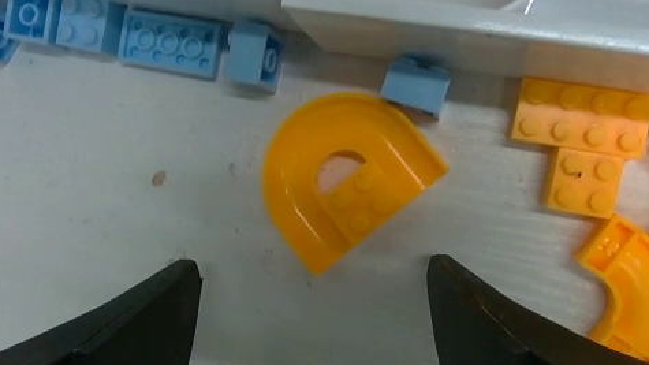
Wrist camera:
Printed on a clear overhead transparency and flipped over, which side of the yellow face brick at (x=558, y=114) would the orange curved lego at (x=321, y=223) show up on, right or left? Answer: right
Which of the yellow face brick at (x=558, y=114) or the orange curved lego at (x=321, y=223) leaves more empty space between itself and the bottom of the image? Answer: the yellow face brick
